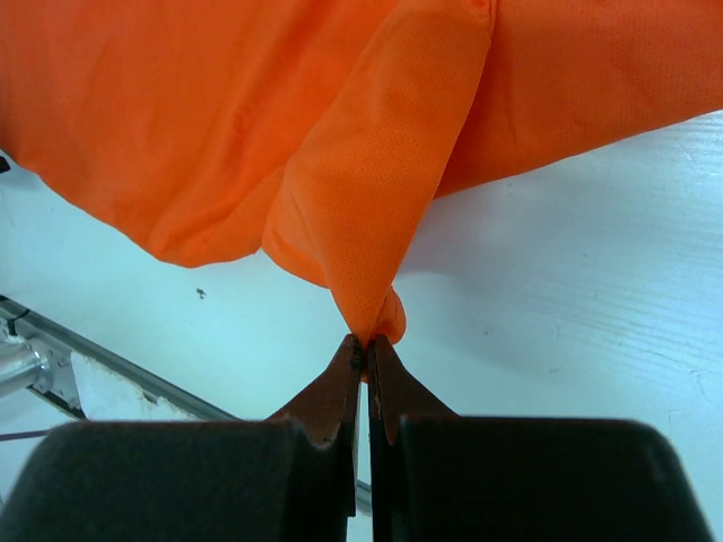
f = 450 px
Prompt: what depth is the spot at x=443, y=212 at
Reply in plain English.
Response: The distance from the camera to the spot at x=443, y=212 comes out to 23.6 centimeters.

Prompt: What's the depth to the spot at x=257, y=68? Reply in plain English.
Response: From where the picture was taken, the spot at x=257, y=68 is about 24.4 centimeters away.

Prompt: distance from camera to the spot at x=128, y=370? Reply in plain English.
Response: The spot at x=128, y=370 appears at a camera distance of 46.9 centimeters.

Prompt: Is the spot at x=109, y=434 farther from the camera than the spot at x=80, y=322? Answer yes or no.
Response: No.

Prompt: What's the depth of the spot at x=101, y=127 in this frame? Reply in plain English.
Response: The depth of the spot at x=101, y=127 is 34.1 centimeters.

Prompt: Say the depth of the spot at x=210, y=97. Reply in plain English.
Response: Seen from the camera, the spot at x=210, y=97 lies at a depth of 27.9 centimeters.

